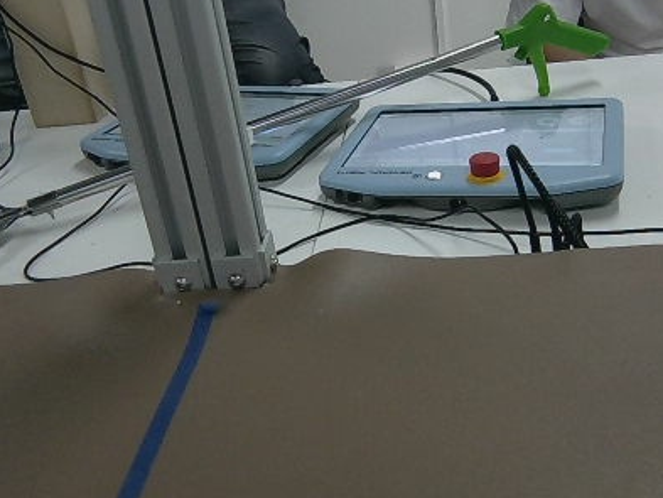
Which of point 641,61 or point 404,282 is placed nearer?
point 404,282

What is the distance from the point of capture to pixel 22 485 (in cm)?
36.9

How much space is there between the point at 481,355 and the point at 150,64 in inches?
8.97

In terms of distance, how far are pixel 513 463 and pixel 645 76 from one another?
2.651 ft

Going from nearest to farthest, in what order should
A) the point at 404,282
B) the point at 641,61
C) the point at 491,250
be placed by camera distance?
the point at 404,282
the point at 491,250
the point at 641,61

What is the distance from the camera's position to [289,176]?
877 mm

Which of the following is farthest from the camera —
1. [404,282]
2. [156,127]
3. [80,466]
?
[404,282]

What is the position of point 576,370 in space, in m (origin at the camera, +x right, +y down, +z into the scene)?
(0.119, 0.059, 0.375)

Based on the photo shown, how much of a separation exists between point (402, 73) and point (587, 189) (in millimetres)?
307

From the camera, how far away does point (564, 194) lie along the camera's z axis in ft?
2.29

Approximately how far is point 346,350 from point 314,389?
0.105 feet

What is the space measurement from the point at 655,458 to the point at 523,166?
0.690ft

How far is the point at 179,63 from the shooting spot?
0.41 metres

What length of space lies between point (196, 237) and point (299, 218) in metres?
0.33

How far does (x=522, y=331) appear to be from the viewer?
0.41m

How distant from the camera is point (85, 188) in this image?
845 mm

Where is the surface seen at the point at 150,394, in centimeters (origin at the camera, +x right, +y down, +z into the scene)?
(-9.1, 7.3, 41.0)

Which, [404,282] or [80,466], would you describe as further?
[404,282]

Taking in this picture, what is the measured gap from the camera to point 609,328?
398 millimetres

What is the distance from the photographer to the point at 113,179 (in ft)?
2.79

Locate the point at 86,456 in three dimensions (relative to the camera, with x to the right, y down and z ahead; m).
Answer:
(-0.113, 0.096, 0.379)

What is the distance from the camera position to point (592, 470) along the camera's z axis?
0.32m

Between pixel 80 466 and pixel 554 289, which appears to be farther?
pixel 554 289
